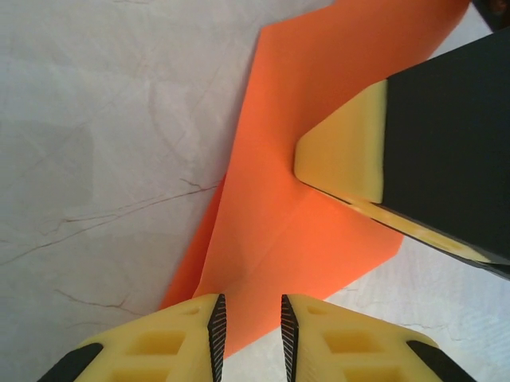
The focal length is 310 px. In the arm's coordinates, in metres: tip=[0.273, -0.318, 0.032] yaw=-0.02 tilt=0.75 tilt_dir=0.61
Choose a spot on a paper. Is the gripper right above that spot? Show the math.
Paper: pixel (295, 216)
Going straight down, the gripper lands at: (228, 297)
Gap right in the image ≈ 0.028 m
Gap up in the image ≈ 0.026 m
Image right, in the arm's axes = (cos(yaw), sin(yaw)) = (cos(-0.02), sin(-0.02)) = (1.000, -0.020)
Image up, in the arm's axes = (-sin(yaw), cos(yaw)) = (0.020, 1.000)
Move = gap right · image right + gap up · image up = 0.028 · (1.000, -0.020) + 0.026 · (0.020, 1.000) = (0.029, 0.025) m
Goal = tip + move = (0.273, -0.318) + (0.029, 0.025) = (0.302, -0.293) m
Length of the move = √(0.029² + 0.025²) = 0.038 m
Lined up (within 0.02 m)? 0.038 ≥ 0.02, so no
